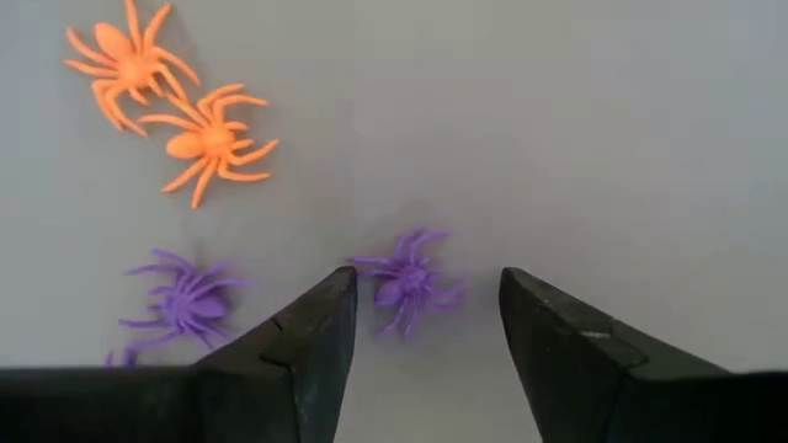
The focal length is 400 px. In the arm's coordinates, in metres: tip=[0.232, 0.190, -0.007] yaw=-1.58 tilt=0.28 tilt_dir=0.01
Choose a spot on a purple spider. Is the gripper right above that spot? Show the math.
Purple spider: at (406, 287)
Going straight down, the gripper lands at: (431, 289)
Error right in the image ≈ -0.007 m
Error up in the image ≈ 0.001 m
Image right, in the arm's axes = (cos(yaw), sin(yaw)) = (cos(-1.58), sin(-1.58)) = (-0.009, -1.000)
Image up, in the arm's axes = (-sin(yaw), cos(yaw)) = (1.000, -0.009)
Move = error right * image right + error up * image up = -0.007 * (-0.009, -1.000) + 0.001 * (1.000, -0.009) = (0.001, 0.007) m
Target = tip + move = (0.232, 0.190) + (0.001, 0.007) = (0.233, 0.197) m
Length of the move = sqrt(0.001^2 + 0.007^2) = 0.007 m
Lined up (within 0.02 m)? 0.007 < 0.02, so yes
